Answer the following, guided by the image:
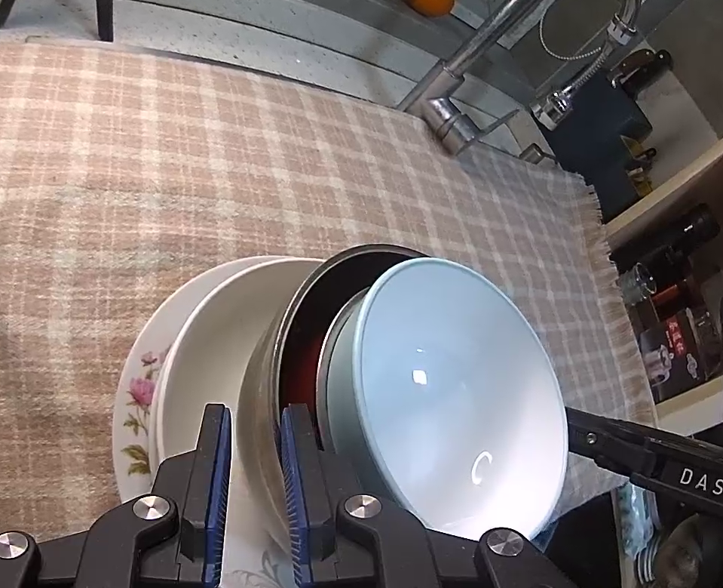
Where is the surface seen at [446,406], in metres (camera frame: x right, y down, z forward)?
(0.033, 0.042, 0.171)

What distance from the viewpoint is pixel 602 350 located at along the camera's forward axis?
0.56 meters

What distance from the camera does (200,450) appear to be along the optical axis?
9.4cm

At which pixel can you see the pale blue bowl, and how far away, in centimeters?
(452, 386), 17.5 centimeters

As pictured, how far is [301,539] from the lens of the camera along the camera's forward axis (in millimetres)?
73

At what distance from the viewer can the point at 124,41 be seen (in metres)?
0.34

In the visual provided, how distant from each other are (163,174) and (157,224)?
0.04 metres

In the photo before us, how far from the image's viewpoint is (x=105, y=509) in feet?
0.55

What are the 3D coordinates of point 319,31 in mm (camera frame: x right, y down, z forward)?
(-37, -322, 506)

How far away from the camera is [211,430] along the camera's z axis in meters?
0.10

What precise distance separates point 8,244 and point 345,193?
0.799ft

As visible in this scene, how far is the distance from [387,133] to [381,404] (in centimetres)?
35.7

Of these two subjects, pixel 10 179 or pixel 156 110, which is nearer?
pixel 10 179

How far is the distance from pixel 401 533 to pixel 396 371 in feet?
0.28

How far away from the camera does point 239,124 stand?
0.33 meters

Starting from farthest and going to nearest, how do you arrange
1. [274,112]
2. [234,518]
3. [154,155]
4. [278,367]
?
[274,112] > [154,155] > [234,518] > [278,367]

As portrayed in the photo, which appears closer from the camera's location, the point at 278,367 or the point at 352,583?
the point at 352,583

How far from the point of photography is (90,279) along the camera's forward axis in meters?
0.21
